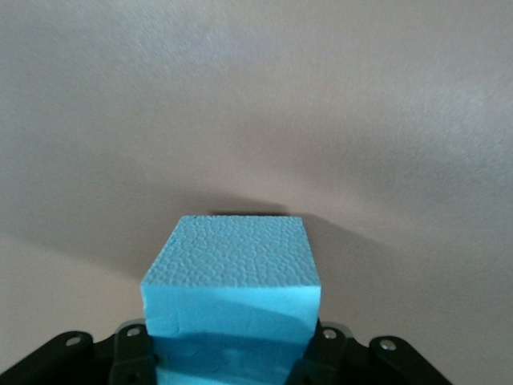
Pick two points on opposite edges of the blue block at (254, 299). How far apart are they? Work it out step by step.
Actual span ≈ 5.9 cm
Endpoints: (143, 300), (319, 299)
Apparent span = sqrt((319 - 143)^2 + (300 - 299)^2) = 176 px
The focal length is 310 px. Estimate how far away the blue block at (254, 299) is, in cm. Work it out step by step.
Distance from the camera = focal length * actual span / apparent span = 310 * 5.9 / 176 = 10.4 cm
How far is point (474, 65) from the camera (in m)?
0.135
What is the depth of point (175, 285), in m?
0.102
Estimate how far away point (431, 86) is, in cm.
13.9
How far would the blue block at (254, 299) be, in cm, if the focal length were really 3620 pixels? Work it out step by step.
Distance from the camera = focal length * actual span / apparent span = 3620 * 5.9 / 176 = 121.4 cm
